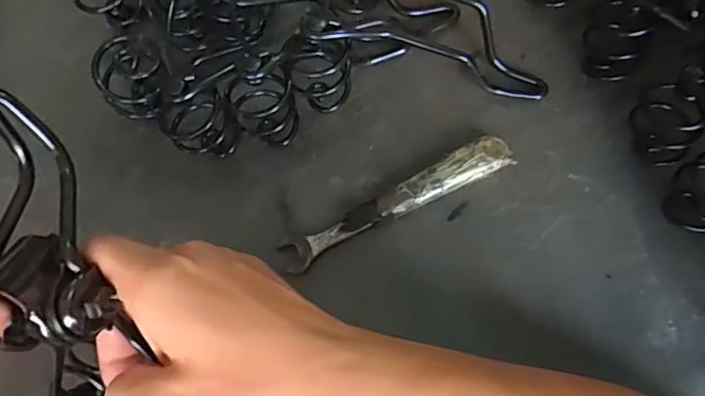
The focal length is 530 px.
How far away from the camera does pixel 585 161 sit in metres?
0.360

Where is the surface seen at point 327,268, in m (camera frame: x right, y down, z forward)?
(-0.017, 0.048, 0.361)

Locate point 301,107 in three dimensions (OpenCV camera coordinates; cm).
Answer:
(-3.7, -6.5, 38.5)

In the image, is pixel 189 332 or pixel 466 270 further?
pixel 466 270

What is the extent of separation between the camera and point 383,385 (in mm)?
231

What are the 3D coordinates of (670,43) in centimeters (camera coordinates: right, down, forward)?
(21.0, -10.2, 34.1)

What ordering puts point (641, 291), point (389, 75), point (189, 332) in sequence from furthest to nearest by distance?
point (389, 75) → point (641, 291) → point (189, 332)

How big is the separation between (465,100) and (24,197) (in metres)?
0.278

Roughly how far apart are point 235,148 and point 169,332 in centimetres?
18.9

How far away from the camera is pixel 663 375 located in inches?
12.46

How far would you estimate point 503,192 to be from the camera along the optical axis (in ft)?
1.180

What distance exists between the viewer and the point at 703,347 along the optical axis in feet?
1.035

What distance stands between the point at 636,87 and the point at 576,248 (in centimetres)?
12.1

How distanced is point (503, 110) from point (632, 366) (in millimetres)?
190

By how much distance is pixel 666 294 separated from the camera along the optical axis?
12.94 inches

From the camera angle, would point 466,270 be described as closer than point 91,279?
No

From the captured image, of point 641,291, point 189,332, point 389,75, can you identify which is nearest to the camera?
point 189,332

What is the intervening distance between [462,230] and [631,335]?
12.4cm

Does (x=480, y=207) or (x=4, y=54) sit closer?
(x=480, y=207)

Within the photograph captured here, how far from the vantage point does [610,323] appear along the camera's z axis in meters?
0.329

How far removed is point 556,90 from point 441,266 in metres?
0.154

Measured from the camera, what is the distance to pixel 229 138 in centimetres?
38.2

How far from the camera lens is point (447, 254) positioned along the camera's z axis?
0.355 meters
